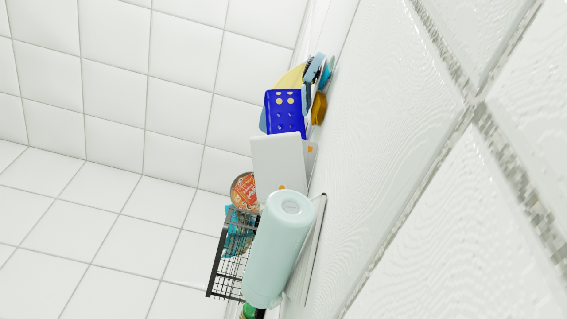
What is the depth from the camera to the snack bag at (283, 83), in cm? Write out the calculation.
Edge pixels: (307, 60), (258, 124)
Actual size across the view ≈ 22.7 cm
Size in pixels = √((307 - 258)² + (124 - 60)²) = 81 px
Focal length ≈ 410 px
Distance from the camera = focal length × actual size / size in pixels = 410 × 22.7 / 81 = 114.9 cm
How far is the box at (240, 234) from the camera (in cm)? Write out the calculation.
Edge pixels: (232, 204), (228, 258)
Actual size across the view ≈ 16.8 cm
Size in pixels = √((232 - 228)² + (258 - 204)²) = 54 px
Distance from the camera = focal length × actual size / size in pixels = 410 × 16.8 / 54 = 127.6 cm
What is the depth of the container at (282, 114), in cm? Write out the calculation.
Edge pixels: (284, 89), (284, 133)
Actual size across the view ≈ 9.6 cm
Size in pixels = 133 - 89 = 44 px
Distance from the camera = focal length × actual size / size in pixels = 410 × 9.6 / 44 = 89.5 cm
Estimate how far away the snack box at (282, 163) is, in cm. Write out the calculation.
Edge pixels: (263, 136), (263, 204)
Actual size across the view ≈ 16.1 cm
Size in pixels = 204 - 136 = 68 px
Distance from the camera = focal length × actual size / size in pixels = 410 × 16.1 / 68 = 97.1 cm
